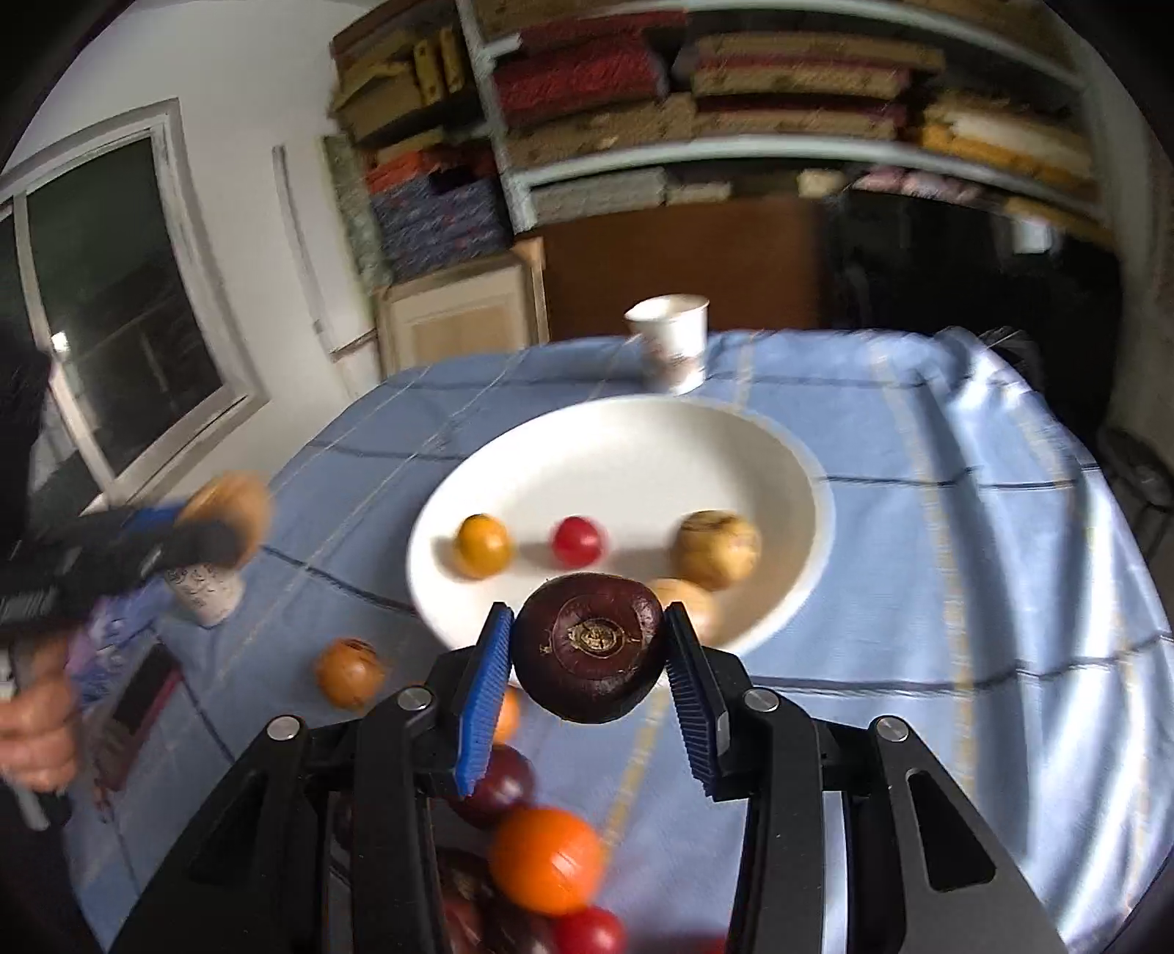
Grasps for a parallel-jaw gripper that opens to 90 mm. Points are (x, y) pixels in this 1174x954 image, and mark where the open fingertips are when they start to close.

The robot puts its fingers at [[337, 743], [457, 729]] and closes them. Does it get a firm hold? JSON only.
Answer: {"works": false, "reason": "misses"}

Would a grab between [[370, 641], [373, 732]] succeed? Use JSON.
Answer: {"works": true}

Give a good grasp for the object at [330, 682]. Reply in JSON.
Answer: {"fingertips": [[329, 723], [394, 648]]}

